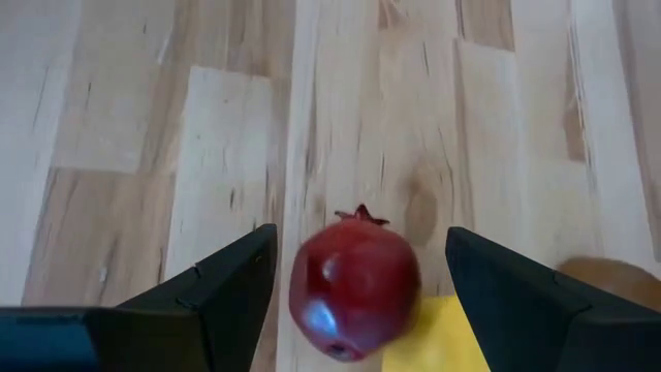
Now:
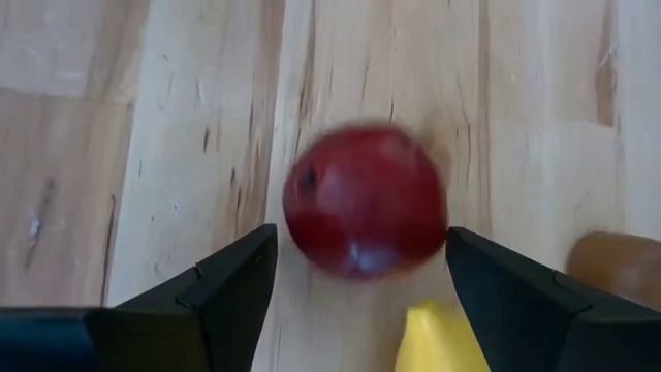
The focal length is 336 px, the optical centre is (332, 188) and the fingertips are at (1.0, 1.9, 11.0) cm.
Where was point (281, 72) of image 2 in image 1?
[290, 137]
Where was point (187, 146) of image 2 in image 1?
[217, 205]
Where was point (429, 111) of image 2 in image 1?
[415, 160]
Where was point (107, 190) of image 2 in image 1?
[157, 244]
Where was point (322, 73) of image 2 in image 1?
[324, 134]
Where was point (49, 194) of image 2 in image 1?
[113, 250]
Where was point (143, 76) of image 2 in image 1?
[182, 152]
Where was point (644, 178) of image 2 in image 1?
[619, 205]
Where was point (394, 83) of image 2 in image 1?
[383, 138]
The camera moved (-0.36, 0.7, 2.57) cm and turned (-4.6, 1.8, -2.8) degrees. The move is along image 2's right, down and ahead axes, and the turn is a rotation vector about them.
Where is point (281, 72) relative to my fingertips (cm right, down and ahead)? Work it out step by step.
Match in image 1: (290, 137)
Lens distortion: small
Corrected for the turn = (290, 137) rotated by (4.6, -1.8, 2.8) degrees = (282, 106)
Disparity in y = 106 - 72 = 34 px
Pixels from centre = 106 - 188 = -82 px
Depth = (focal length * move down - pixels from centre * move ahead) / disparity = (336 * 0.7 - (-82) * 2.57) / 34 = (235.2 - (-210.74)) / 34 = 445.94 / 34 = 13.1 cm
Right of the camera = (x - centre x) * depth / focal length = (281 - 332) * 13.1 / 336 = -2.0 cm
Down from the camera = (y - centre y) * depth / focal length = (72 - 188) * 13.1 / 336 = -4.5 cm
From the fingertips = (right, down, depth) - fingertips = (-2.0, -4.5, 13.1) - (1.0, 1.9, 11.0) = (-3.0, -6.4, 2.1) cm
Would the fingertips close on that exact spot? no
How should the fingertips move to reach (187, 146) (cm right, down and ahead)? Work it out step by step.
Match in image 1: (217, 205)
Lens distortion: small
Corrected for the turn = (217, 205) rotated by (4.6, -1.8, 2.8) degrees = (205, 172)
Disparity in y = 172 - 146 = 26 px
Pixels from centre = 172 - 188 = -16 px
Depth = (focal length * move down - pixels from centre * move ahead) / disparity = (336 * 0.7 - (-16) * 2.57) / 26 = (235.2 - (-41.12)) / 26 = 276.32 / 26 = 10.6 cm
Right of the camera = (x - centre x) * depth / focal length = (187 - 332) * 10.6 / 336 = -4.6 cm
Down from the camera = (y - centre y) * depth / focal length = (146 - 188) * 10.6 / 336 = -1.3 cm
From the fingertips = (right, down, depth) - fingertips = (-4.6, -1.3, 10.6) - (1.0, 1.9, 11.0) = (-5.6, -3.2, -0.4) cm
Would the fingertips close on that exact spot? no
